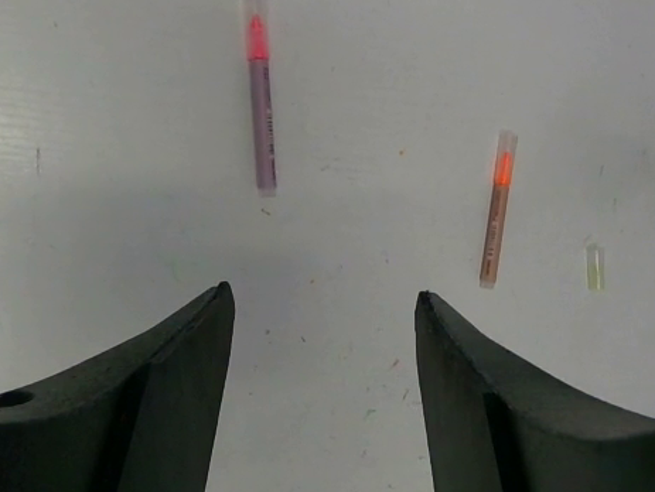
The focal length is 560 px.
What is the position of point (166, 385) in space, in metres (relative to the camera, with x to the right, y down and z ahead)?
(-0.028, 0.024, 0.098)

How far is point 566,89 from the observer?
450 mm

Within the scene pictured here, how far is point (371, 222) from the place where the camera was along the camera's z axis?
379 mm

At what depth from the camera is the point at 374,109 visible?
0.370 m

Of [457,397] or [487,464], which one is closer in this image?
[487,464]

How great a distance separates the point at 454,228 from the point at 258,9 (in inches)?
8.10

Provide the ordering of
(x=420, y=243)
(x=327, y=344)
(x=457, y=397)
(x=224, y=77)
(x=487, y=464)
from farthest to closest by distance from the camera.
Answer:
(x=420, y=243), (x=327, y=344), (x=224, y=77), (x=457, y=397), (x=487, y=464)

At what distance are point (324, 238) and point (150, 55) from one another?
0.150m

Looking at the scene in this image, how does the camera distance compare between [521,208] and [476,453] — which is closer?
[476,453]

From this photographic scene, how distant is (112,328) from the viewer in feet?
1.020

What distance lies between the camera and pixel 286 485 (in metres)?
0.372

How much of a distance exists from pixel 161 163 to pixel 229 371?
0.132 metres

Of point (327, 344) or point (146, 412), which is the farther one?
point (327, 344)

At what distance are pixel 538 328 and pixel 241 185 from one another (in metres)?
0.286

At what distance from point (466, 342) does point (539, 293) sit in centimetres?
38.8

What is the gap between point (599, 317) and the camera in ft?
1.641

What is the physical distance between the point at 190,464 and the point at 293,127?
0.260 metres

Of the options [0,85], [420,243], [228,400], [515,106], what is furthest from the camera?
[515,106]

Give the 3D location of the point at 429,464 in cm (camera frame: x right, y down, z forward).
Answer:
(7.9, 16.9, 42.7)

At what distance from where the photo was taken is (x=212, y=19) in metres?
0.316

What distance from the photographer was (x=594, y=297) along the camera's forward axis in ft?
1.624

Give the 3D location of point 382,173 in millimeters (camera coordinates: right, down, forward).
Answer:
(38, -50, 379)

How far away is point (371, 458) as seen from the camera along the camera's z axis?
1.317ft
